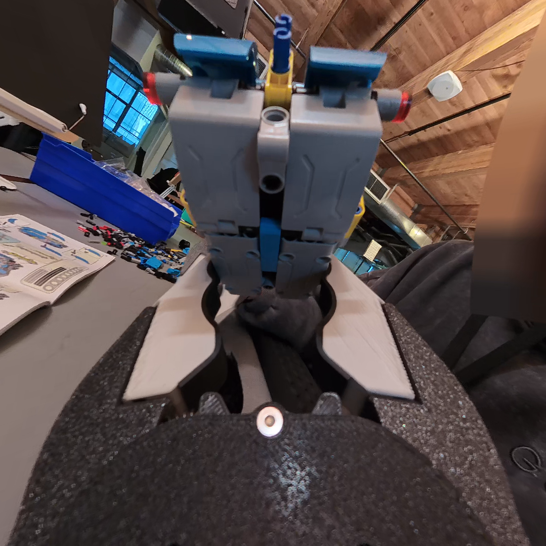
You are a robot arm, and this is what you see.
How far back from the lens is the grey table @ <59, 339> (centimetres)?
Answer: 19.0 cm
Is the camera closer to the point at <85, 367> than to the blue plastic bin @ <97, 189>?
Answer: yep
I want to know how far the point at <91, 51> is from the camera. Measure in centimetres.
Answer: 43.5 cm
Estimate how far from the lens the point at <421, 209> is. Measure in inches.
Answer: 185.3 in
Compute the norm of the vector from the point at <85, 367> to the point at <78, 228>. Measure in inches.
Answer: 13.3 in
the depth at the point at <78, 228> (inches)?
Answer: 16.1 in
